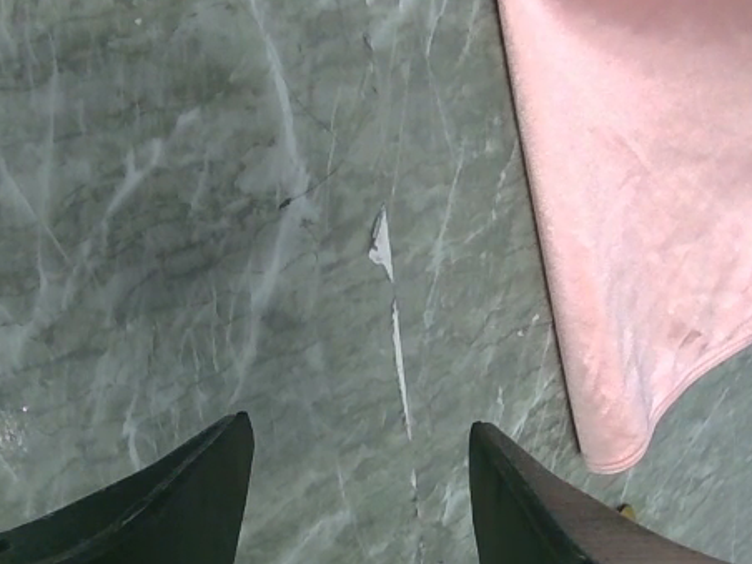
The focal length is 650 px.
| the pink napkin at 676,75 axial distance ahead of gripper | 211 mm |
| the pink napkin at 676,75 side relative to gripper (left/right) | right |
